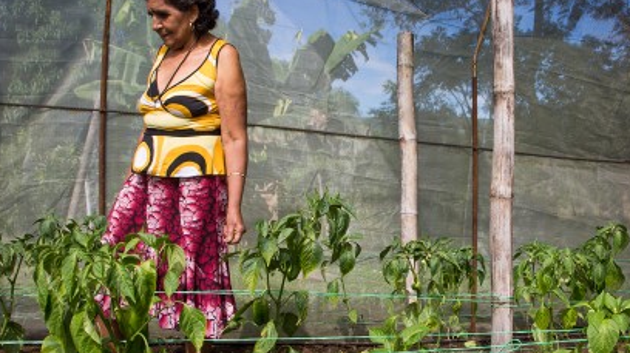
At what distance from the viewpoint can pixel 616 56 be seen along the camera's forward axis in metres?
4.63

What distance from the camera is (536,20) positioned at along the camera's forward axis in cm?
453

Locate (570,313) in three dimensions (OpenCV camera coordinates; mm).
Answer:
(829, 446, 2340)

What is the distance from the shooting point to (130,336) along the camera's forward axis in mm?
1948

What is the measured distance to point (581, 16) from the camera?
4.56 m

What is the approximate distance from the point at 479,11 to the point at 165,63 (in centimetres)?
226

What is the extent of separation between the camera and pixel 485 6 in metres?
4.51

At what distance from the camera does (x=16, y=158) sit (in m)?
3.84

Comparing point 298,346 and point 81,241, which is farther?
point 298,346

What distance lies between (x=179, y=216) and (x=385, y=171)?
1.71m

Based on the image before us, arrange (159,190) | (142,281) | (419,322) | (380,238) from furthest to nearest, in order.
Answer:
(380,238)
(159,190)
(419,322)
(142,281)

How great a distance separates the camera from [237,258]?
161 inches

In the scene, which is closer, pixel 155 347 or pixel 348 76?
pixel 155 347

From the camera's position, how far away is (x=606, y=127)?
4.59 metres

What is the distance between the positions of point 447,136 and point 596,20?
1.25 meters

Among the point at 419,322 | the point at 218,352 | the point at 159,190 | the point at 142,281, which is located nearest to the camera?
the point at 142,281

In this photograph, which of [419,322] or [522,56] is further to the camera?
[522,56]

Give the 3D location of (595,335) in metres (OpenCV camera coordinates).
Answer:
(0.76, 0.43, 1.95)

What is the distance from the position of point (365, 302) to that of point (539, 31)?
2000 millimetres

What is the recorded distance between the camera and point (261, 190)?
4.14 m

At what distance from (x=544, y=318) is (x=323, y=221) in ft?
5.40

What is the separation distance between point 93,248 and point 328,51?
252 centimetres

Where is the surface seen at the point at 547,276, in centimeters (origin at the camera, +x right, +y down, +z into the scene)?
(90, 39, 281)
